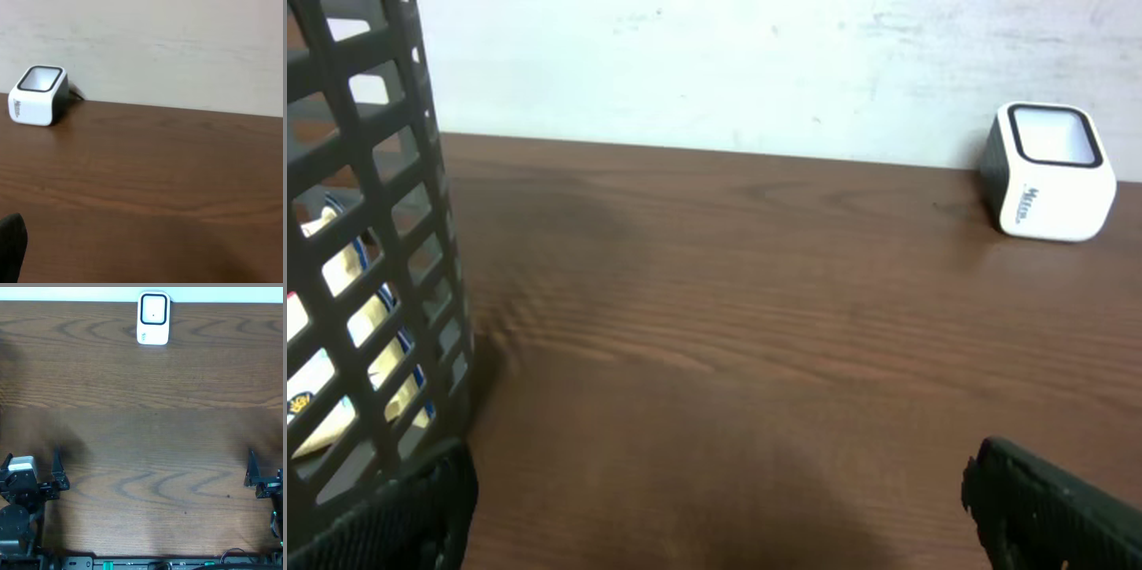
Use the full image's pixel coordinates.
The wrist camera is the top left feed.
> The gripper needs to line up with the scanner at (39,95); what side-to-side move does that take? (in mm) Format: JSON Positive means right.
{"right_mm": -206}
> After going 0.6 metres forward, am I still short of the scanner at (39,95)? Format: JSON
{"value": false}
